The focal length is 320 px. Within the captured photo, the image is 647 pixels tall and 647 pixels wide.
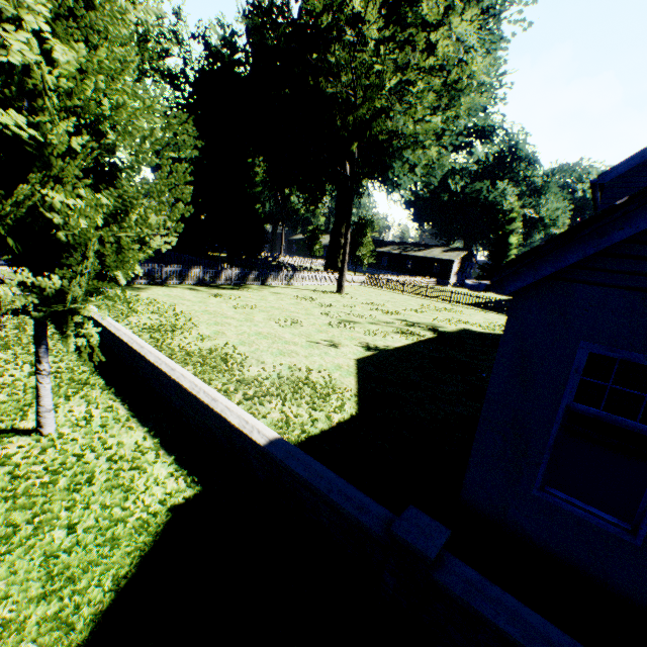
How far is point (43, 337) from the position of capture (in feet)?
16.2

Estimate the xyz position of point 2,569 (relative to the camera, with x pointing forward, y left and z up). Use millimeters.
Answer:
(3168, 3143, -2411)

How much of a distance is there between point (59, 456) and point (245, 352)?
5.64 metres

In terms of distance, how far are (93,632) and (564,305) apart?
5.73 m

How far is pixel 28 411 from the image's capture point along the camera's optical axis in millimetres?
5812

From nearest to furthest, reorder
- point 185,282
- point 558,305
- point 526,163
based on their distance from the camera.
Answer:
point 558,305, point 185,282, point 526,163

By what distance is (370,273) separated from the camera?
204 ft

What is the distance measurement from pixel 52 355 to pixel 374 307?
58.3 feet

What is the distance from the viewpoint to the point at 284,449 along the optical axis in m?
4.36

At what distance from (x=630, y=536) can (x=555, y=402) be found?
156cm

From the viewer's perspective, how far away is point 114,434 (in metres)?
5.43

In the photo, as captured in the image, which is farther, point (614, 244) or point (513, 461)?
point (513, 461)

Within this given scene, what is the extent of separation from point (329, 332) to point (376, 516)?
10.9 m

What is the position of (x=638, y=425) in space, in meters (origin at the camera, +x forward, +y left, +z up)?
(3.48, -3.39, -1.09)

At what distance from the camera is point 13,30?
3.14m

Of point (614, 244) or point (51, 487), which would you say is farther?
point (51, 487)

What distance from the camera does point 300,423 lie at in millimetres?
6562

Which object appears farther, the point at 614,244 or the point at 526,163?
the point at 526,163

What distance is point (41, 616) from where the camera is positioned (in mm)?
2900

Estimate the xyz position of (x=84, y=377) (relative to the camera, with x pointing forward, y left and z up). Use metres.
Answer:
(7.19, 5.31, -1.20)

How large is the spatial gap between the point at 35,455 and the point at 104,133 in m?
4.85

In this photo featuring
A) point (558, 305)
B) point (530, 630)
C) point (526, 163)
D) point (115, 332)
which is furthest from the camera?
point (526, 163)

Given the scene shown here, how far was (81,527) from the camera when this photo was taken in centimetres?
379
